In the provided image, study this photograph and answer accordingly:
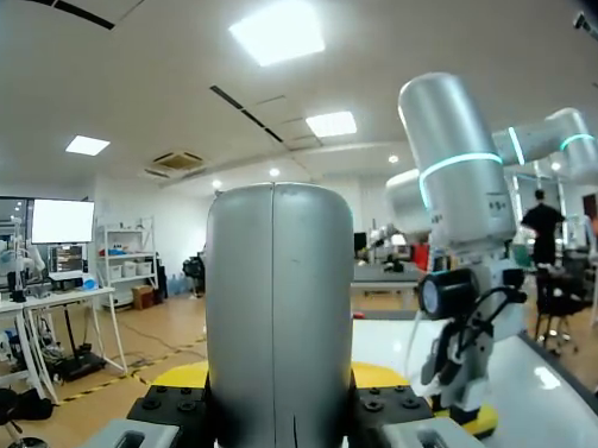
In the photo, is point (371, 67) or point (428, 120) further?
point (371, 67)

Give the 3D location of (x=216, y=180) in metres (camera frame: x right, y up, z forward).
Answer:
(-1.731, 0.972, 5.142)

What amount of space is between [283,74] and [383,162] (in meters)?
2.913

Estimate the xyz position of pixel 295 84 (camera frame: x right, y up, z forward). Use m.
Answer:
(-0.019, 1.471, 2.363)

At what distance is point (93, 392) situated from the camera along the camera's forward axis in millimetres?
1036

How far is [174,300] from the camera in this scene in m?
4.394

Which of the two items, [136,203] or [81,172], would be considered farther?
[136,203]

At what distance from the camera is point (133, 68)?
157.4 cm

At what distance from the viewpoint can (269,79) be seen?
2218 millimetres

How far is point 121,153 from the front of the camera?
3.166m

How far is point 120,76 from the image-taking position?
63.24 inches

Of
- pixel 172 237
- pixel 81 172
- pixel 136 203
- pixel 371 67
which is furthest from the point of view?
pixel 172 237

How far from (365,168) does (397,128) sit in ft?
5.059

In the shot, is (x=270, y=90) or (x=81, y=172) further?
(x=81, y=172)

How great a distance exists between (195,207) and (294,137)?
3280 mm

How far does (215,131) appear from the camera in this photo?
3203mm

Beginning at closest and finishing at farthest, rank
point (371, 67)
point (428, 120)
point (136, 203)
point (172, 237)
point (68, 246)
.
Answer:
1. point (428, 120)
2. point (68, 246)
3. point (371, 67)
4. point (136, 203)
5. point (172, 237)

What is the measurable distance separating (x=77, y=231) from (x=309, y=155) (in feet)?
11.842

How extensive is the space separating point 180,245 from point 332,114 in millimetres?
4231

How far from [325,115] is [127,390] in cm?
349.8

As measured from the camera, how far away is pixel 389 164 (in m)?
4.674

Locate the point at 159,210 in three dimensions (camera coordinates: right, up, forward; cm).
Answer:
(-298.2, 35.8, 485.7)

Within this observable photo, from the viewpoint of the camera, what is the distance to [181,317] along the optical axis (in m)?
3.248
